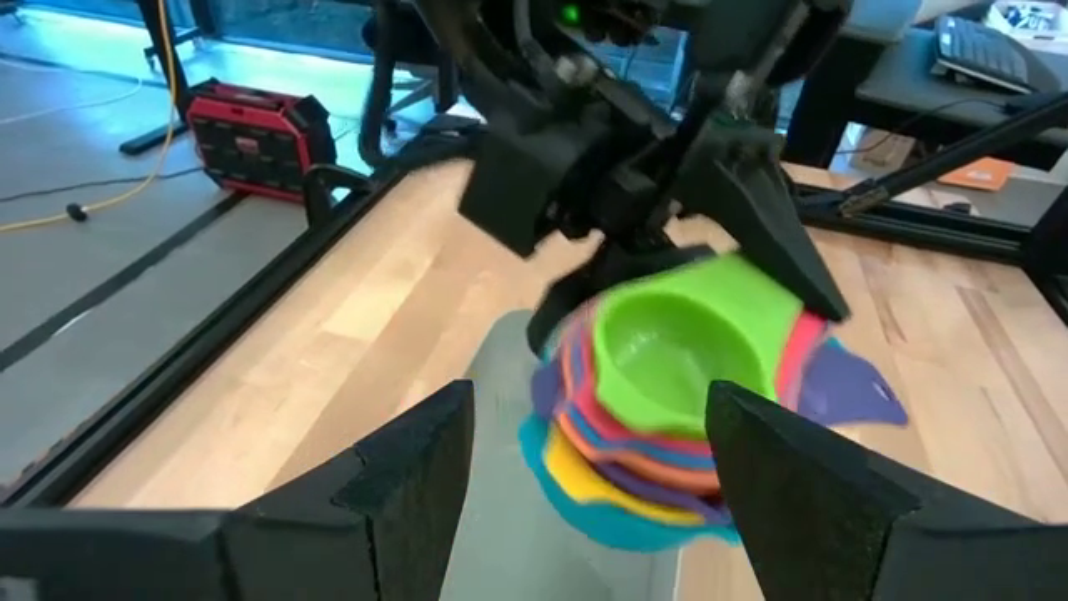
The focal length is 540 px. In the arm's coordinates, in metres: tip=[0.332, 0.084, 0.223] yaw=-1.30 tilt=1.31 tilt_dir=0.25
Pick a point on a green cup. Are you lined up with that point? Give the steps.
Green cup: at (685, 354)
Going straight down, the gripper lands: below the image
Error right in the image ≈ 0.041 m
Error up in the image ≈ 0.057 m
Image right, in the arm's axes = (cos(yaw), sin(yaw)) = (cos(-1.30), sin(-1.30)) = (0.267, -0.964)
Image up, in the arm's axes = (-sin(yaw), cos(yaw)) = (0.964, 0.267)
Move = error right × image right + error up × image up = 0.041 × (0.267, -0.964) + 0.057 × (0.964, 0.267) = (0.066, -0.024) m
New position = tip + move = (0.332, 0.084) + (0.066, -0.024) = (0.398, 0.060) m
Distance to move = √(0.066² + (-0.024)²) = 0.070 m
Lined up (within 0.02 m)? 0.070 ≥ 0.02, so no
